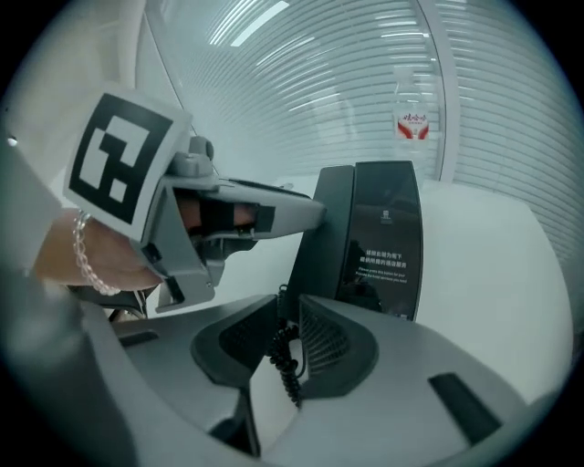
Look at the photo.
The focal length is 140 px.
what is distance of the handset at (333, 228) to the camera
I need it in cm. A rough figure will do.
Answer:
The handset at (333, 228) sits about 14 centimetres away.
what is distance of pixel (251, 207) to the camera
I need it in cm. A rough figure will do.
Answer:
Pixel (251, 207) sits about 10 centimetres away.
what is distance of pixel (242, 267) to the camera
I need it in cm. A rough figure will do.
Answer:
Pixel (242, 267) sits about 25 centimetres away.
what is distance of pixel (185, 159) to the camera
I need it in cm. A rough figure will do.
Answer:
Pixel (185, 159) sits about 8 centimetres away.
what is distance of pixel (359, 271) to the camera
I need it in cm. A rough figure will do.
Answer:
Pixel (359, 271) sits about 11 centimetres away.
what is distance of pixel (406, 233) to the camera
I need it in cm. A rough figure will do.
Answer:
Pixel (406, 233) sits about 10 centimetres away.
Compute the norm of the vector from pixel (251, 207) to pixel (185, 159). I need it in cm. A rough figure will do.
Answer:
About 6 centimetres apart.
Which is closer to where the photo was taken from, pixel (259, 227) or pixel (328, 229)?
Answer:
That would be pixel (259, 227).
